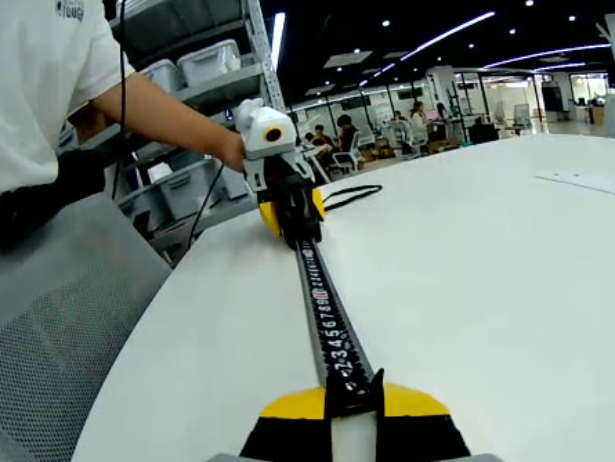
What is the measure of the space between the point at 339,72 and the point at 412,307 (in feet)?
20.528

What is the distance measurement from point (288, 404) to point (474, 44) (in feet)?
23.205

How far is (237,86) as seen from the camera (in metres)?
1.173

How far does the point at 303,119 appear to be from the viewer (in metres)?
5.649

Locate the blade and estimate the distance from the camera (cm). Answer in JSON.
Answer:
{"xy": [325, 311], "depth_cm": 18.0}

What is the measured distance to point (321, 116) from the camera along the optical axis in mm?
5642

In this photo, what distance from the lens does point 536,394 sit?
0.258 ft

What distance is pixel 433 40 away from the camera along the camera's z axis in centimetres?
433.5

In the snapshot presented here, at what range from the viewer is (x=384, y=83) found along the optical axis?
5517mm

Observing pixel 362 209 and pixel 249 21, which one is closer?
pixel 362 209

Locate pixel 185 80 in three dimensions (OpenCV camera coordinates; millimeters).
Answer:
(-673, -789, 1312)

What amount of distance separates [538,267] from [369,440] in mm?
162

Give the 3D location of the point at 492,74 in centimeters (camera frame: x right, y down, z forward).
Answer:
(380.7, -354.4, 472.7)

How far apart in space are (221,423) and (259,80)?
1.375m

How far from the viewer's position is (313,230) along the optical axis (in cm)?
33.1

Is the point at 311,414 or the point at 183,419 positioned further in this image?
the point at 183,419

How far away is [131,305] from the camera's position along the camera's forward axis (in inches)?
13.18

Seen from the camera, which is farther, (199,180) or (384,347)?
(199,180)
